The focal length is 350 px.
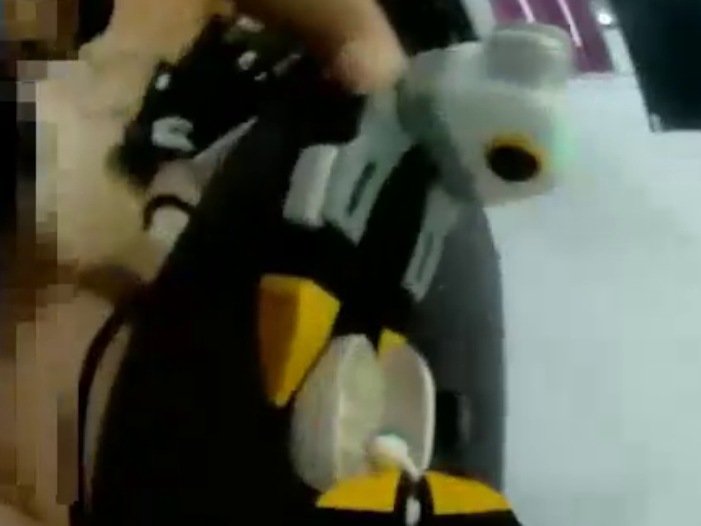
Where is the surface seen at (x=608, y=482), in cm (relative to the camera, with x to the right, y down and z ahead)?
(47.1, 40.4, 41.1)

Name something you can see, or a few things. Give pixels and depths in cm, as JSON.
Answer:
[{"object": "earphone", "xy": [384, 451], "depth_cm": 11.1}]

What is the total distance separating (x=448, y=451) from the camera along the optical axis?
27.2 cm

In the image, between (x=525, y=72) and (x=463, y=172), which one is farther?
(x=463, y=172)

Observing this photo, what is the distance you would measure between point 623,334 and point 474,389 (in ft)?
1.529

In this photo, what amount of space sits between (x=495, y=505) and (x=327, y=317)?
8.3 centimetres

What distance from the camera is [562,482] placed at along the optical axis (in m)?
0.467

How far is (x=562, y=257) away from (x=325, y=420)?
0.861 metres

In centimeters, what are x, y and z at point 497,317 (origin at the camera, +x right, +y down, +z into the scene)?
(29.4, 10.7, 64.2)

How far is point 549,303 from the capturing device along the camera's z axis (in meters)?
0.719

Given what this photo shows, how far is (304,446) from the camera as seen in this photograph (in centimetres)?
11.2

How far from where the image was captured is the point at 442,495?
80mm

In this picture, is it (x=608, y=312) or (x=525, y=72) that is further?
(x=608, y=312)

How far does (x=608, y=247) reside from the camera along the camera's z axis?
702mm

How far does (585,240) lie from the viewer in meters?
0.753

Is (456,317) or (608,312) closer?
(456,317)

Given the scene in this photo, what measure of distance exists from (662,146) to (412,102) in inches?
47.69

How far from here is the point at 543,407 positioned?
58.8 centimetres
